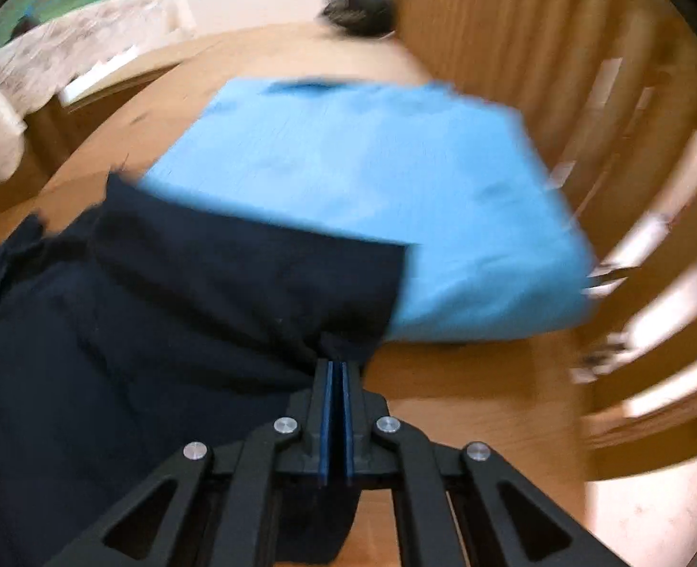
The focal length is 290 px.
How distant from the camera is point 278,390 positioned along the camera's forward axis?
13.4 cm

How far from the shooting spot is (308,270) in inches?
5.69

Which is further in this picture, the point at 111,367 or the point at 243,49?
the point at 243,49

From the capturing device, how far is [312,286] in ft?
0.462

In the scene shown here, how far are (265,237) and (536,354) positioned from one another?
209 mm

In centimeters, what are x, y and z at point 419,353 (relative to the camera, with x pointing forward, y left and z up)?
(18.7, -4.7, -4.5)

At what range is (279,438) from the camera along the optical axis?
0.068 metres

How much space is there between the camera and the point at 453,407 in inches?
6.57

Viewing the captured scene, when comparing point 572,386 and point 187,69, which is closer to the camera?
point 572,386

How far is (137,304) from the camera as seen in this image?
13.9 cm

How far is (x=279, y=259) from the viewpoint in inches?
5.83

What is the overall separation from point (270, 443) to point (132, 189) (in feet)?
0.629

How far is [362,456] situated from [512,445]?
0.148 m

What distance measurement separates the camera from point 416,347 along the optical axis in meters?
0.188

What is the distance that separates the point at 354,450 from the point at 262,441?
0.024 m

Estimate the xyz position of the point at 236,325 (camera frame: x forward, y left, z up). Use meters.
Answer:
(0.137, 0.055, -0.020)
